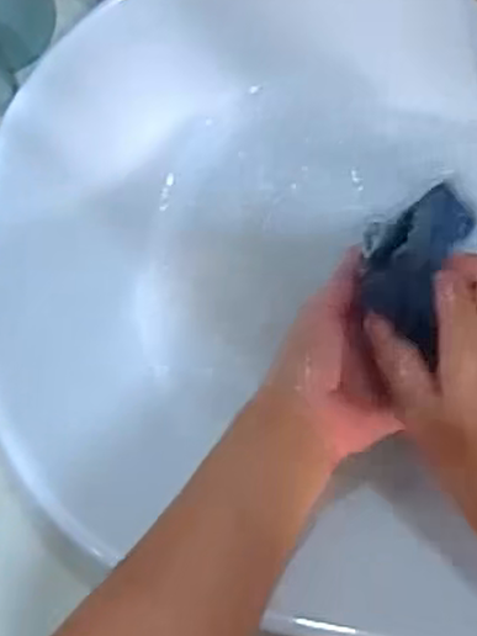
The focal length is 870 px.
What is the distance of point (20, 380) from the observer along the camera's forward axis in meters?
0.502

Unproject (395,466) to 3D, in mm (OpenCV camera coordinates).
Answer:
(100, 93, 549)

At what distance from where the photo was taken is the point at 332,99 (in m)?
0.558

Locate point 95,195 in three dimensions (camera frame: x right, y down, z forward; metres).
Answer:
(-0.086, -0.075, 0.532)

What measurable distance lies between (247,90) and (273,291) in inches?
5.21

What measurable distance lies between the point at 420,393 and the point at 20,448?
221mm

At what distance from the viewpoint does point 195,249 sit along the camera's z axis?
56.3cm

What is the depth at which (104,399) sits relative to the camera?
1.727 feet

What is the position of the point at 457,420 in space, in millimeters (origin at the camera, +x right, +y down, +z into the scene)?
(111, 52, 435)

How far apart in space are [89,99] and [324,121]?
0.152m

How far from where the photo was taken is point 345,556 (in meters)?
0.507

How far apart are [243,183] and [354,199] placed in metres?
0.075

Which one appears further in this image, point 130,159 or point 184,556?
point 130,159

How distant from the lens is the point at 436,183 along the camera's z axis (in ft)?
1.824

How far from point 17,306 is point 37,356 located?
3.1 cm

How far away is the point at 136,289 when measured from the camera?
55.1 cm

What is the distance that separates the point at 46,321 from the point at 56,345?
0.016 m

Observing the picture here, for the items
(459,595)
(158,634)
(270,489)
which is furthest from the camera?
(459,595)

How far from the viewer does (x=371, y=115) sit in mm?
561

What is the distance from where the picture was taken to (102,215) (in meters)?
0.536

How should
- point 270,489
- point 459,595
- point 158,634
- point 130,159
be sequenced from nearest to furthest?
point 158,634
point 270,489
point 459,595
point 130,159

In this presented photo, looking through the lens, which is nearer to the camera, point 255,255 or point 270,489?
point 270,489
